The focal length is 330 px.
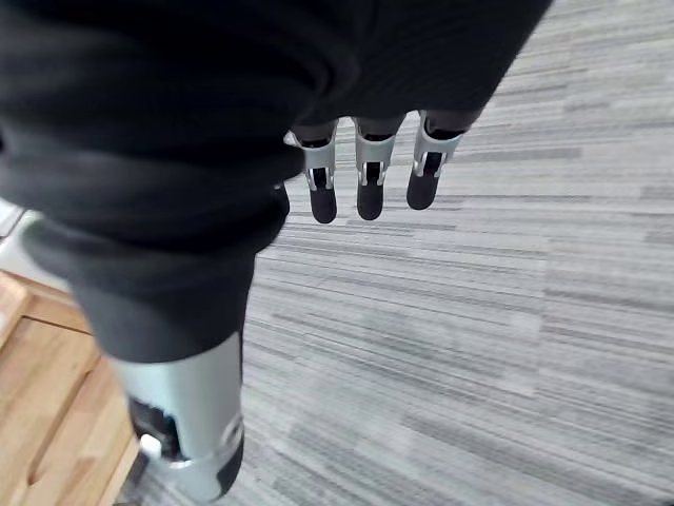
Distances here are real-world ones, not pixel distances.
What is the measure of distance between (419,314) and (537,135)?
426mm

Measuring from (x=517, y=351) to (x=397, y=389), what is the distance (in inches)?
7.78

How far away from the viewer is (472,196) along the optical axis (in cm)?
67.0

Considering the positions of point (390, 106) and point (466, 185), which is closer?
point (390, 106)

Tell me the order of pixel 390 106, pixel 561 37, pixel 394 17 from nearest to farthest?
pixel 394 17 < pixel 390 106 < pixel 561 37

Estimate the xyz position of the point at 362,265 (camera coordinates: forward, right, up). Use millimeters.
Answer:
(737, 93, 9)

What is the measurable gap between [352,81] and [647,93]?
0.820m

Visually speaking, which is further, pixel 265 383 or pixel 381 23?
pixel 265 383

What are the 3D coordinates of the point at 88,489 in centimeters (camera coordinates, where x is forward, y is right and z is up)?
(67.6, -47.4, -45.0)

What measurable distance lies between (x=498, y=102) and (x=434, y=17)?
0.839m

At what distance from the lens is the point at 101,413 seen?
0.672m

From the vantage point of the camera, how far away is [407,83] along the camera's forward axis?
81mm

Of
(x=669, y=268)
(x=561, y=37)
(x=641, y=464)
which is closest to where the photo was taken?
(x=641, y=464)

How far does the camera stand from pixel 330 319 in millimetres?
711

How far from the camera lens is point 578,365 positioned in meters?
0.467

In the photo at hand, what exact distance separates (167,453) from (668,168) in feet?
2.491

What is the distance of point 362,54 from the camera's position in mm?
66

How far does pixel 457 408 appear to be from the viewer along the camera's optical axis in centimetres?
51.5

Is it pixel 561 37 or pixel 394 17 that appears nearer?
pixel 394 17

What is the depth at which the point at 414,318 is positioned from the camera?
616 mm

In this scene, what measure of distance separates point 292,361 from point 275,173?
688 millimetres

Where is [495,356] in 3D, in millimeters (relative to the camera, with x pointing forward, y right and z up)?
(523, 273, -137)

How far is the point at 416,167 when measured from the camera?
15.7cm
